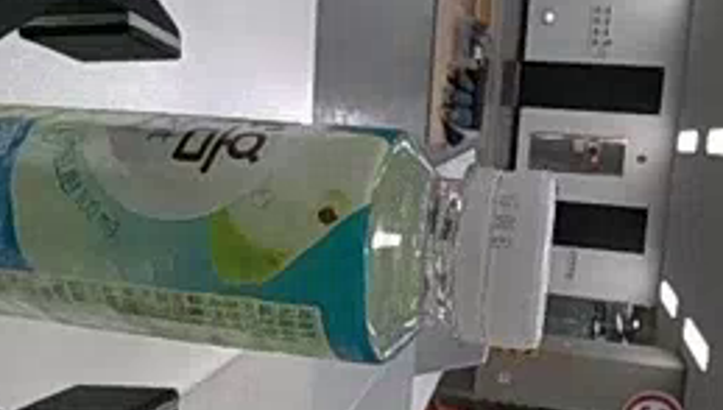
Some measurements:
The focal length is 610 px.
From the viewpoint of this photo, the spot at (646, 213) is 10.14 m away.
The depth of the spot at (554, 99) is 10.60 m.
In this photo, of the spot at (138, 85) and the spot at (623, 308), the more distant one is the spot at (623, 308).
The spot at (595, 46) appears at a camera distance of 10.21 m.
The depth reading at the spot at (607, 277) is 10.48 m.
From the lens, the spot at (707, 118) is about 7.84 m away.
